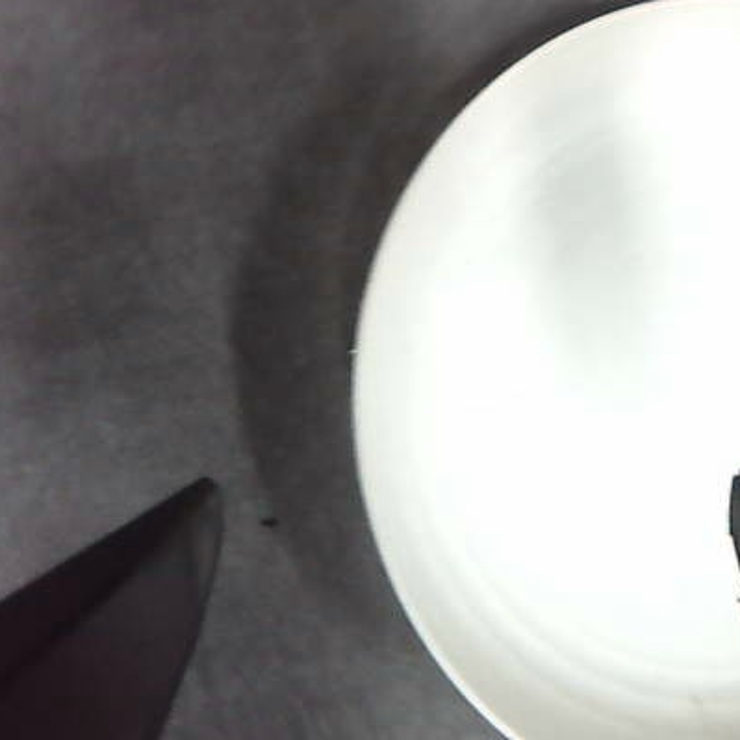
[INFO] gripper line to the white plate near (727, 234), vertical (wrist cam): up: 0.4 cm
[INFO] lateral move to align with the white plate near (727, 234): right: 6.9 cm
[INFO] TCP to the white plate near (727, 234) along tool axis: 12.4 cm
